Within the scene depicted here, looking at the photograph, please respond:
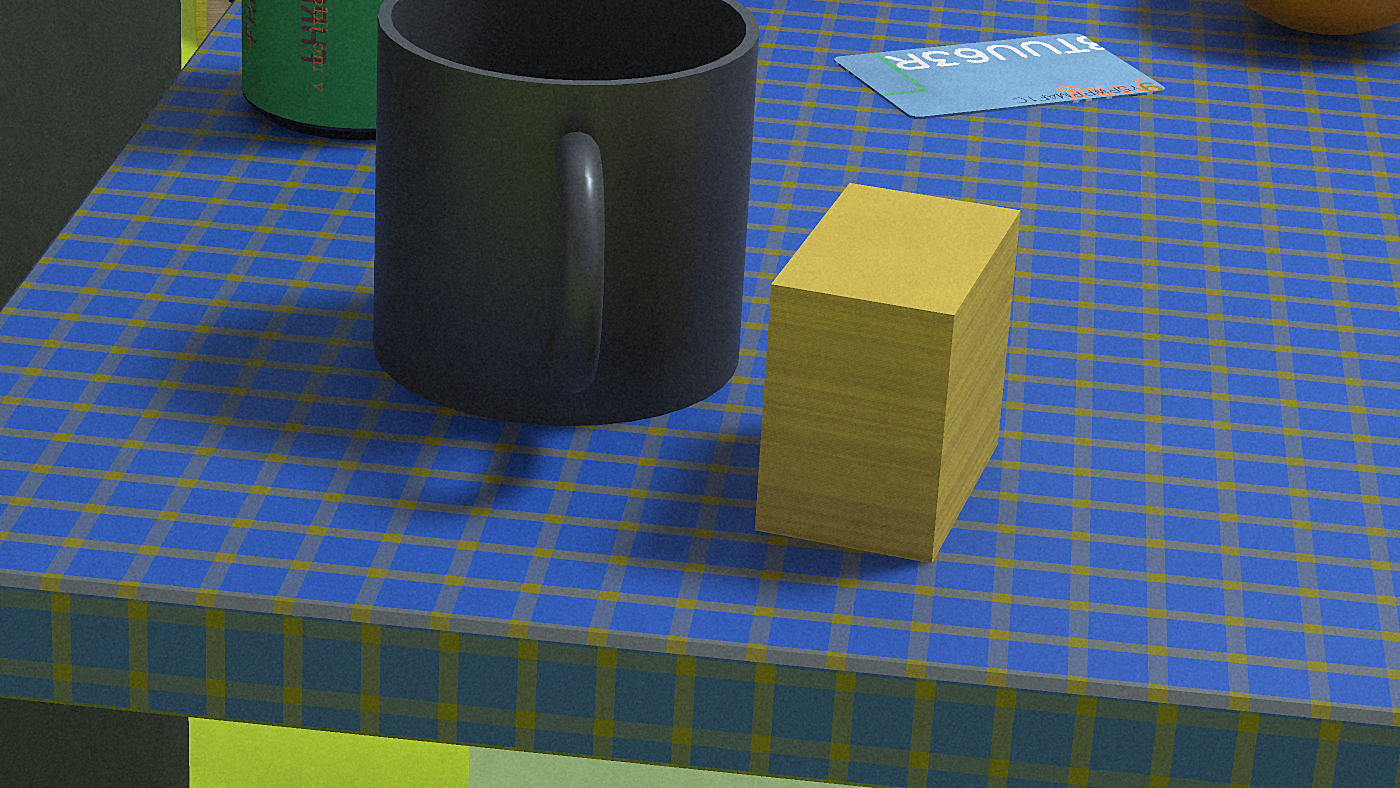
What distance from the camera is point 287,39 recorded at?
0.943m

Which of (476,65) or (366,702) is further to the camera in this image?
(476,65)

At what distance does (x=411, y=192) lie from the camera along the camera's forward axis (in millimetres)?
787

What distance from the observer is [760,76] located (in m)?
1.020

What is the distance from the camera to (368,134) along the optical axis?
0.952m

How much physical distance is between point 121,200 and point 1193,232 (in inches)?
11.24

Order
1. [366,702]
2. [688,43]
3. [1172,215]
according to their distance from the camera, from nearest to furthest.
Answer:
[366,702] → [688,43] → [1172,215]

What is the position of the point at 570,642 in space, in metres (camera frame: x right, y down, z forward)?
(-0.027, 0.051, 0.705)

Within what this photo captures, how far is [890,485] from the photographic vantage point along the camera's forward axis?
73.7 cm

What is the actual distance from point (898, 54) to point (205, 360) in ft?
0.991

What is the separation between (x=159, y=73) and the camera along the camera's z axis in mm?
1501

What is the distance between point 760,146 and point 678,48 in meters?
0.134

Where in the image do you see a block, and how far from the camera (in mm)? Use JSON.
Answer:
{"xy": [885, 371], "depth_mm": 727}

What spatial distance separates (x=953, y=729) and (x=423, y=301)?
172mm

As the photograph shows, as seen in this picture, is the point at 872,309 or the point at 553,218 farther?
the point at 553,218

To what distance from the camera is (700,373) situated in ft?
2.648

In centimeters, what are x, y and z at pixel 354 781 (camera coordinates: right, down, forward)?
(-19.3, 21.7, 192.5)

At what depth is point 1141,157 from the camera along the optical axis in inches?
38.39
